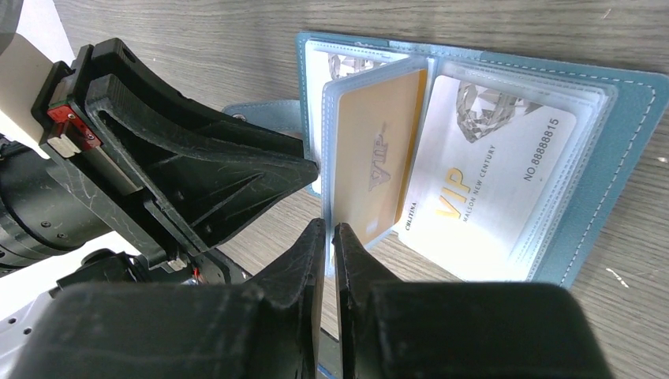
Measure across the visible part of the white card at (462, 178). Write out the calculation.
Real span ≈ 5.4 cm
Edges: (414, 164), (536, 201)
Span in the image = √((536 - 414)² + (201 - 164)²) = 127 px
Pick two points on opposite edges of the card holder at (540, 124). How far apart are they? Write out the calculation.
Real span ≈ 15.4 cm
Edges: (305, 143), (623, 185)
Span in the image = √((623 - 305)² + (185 - 143)²) = 321 px
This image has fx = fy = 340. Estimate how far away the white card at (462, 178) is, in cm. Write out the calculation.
Distance = focal length × real span / span in the image = 340 × 5.4 / 127 = 14.5 cm
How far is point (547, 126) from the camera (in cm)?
12.3
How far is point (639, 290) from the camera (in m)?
0.132
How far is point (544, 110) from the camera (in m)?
0.122
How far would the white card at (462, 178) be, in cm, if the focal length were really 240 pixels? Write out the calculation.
Distance = focal length × real span / span in the image = 240 × 5.4 / 127 = 10.2 cm
